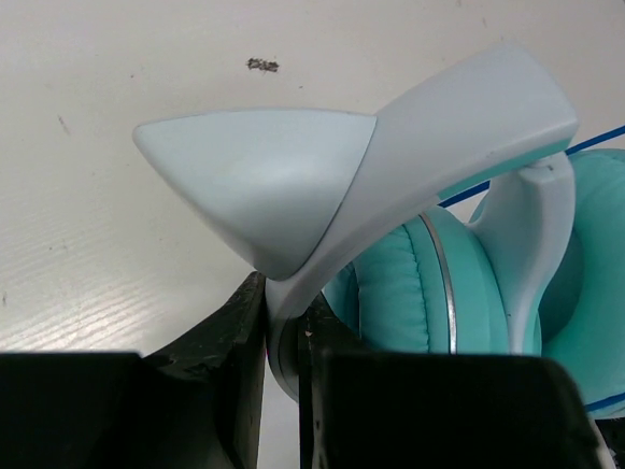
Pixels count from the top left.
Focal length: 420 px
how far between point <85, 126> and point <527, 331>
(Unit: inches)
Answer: About 12.9 inches
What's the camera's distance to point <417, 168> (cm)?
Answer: About 8.1 centimeters
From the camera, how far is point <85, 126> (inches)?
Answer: About 12.5 inches
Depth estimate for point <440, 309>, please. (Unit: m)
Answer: About 0.102 meters
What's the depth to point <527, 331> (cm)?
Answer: About 10.7 centimeters
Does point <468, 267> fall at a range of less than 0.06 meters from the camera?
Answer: No
